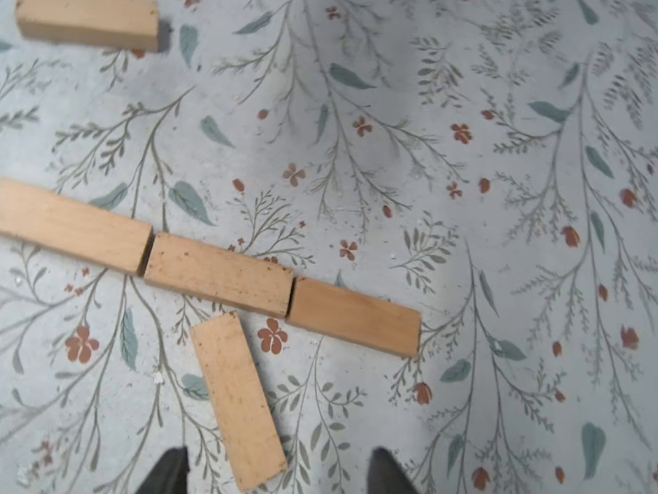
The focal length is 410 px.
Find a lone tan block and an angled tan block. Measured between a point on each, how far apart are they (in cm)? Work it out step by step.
Lone tan block: at (87, 17), depth ≈ 24.0 cm
Angled tan block: at (238, 402), depth ≈ 20.1 cm
Difference across the image ≈ 21.4 cm
Depth difference = 24.0 − 20.1 = 3.9 cm
Distance = √(difference across the image² + depth difference²) = √(21.4² + 3.9²) = 21.8 cm
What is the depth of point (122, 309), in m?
0.213
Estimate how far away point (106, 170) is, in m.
0.231
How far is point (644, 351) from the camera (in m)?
0.288
